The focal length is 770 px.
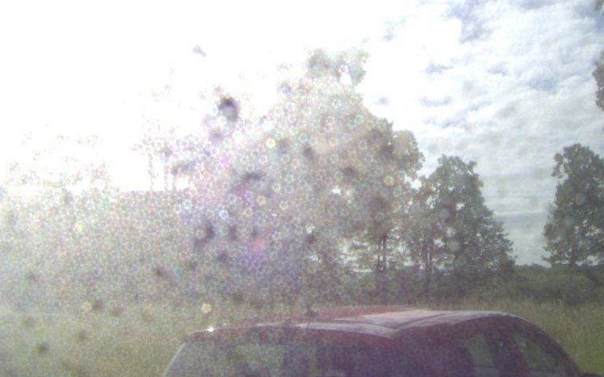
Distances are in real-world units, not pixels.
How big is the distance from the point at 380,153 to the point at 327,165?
4.35 metres

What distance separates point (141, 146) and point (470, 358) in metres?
53.5

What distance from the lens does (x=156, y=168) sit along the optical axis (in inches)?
2219

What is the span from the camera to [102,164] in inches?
2934

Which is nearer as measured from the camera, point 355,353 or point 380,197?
point 355,353

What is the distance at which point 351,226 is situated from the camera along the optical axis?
52.3 metres

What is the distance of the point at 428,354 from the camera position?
2.93 metres

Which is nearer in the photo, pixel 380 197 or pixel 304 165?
pixel 380 197

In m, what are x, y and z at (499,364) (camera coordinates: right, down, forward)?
(0.94, 0.80, 3.58)

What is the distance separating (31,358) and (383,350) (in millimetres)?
11743

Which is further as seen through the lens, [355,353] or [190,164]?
[190,164]

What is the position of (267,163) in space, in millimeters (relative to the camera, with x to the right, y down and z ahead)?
(-2595, -1738, 59315)

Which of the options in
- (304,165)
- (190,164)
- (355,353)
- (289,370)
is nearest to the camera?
(355,353)

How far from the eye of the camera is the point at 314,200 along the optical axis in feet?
216

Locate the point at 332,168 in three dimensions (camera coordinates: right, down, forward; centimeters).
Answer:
(247, -141, 6066)

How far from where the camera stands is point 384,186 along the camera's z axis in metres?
54.0

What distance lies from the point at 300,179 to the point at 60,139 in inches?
1204

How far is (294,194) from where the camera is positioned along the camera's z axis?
53.0 metres

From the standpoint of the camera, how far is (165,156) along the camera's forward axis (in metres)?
56.3

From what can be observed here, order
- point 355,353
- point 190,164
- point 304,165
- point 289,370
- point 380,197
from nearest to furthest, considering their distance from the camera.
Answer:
point 355,353 < point 289,370 < point 380,197 < point 190,164 < point 304,165

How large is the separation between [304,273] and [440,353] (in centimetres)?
5747

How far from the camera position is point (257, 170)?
2335 inches

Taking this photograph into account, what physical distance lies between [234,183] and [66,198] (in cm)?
1545
